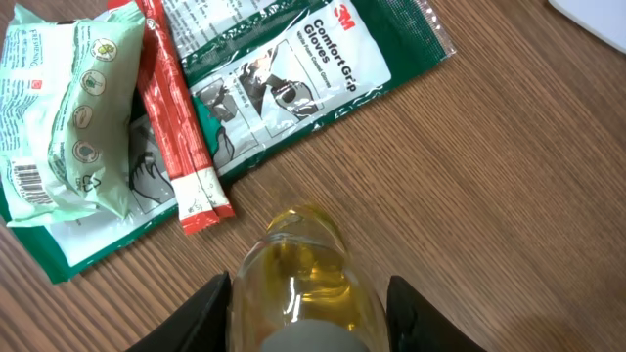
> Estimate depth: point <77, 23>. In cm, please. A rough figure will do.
17 centimeters
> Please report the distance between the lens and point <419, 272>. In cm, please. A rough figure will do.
21 centimeters
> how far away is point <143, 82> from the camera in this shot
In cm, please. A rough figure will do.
19 centimeters
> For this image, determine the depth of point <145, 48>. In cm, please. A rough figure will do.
19 centimeters
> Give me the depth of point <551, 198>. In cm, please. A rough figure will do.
21 centimeters
